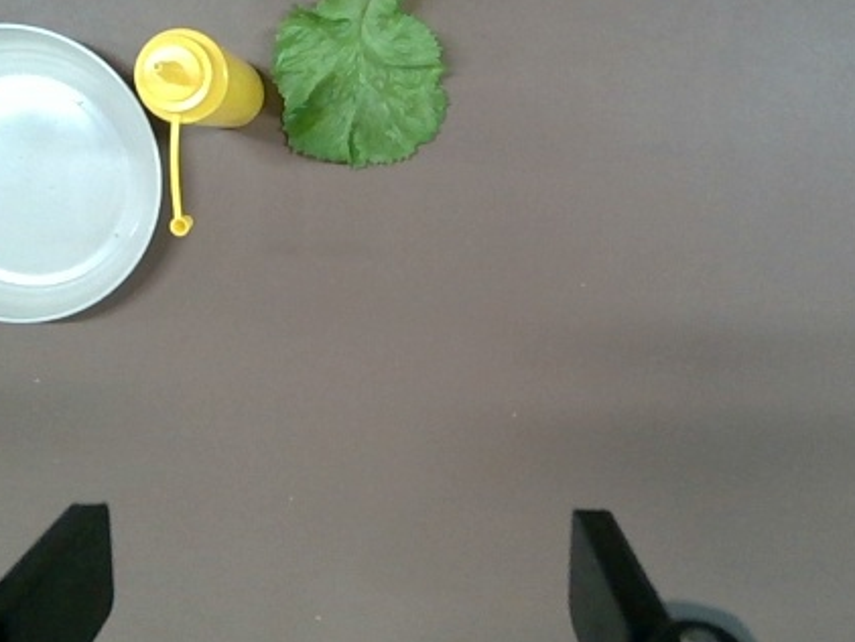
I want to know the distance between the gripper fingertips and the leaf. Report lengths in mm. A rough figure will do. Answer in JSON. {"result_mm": 401}
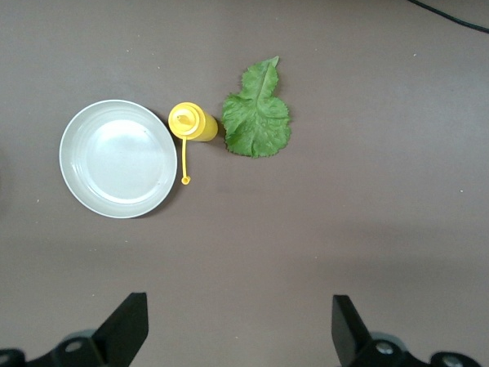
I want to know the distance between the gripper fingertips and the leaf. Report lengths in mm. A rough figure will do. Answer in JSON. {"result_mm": 407}
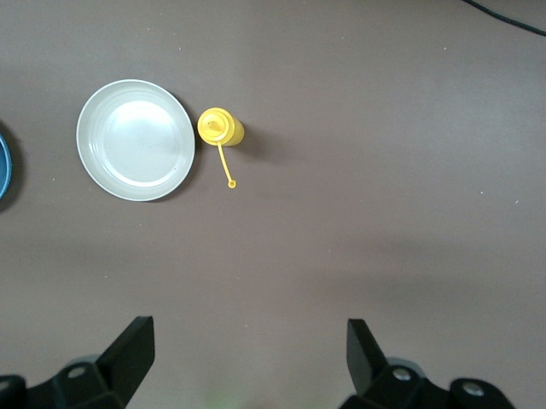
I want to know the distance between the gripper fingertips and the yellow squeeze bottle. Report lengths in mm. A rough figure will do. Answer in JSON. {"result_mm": 303}
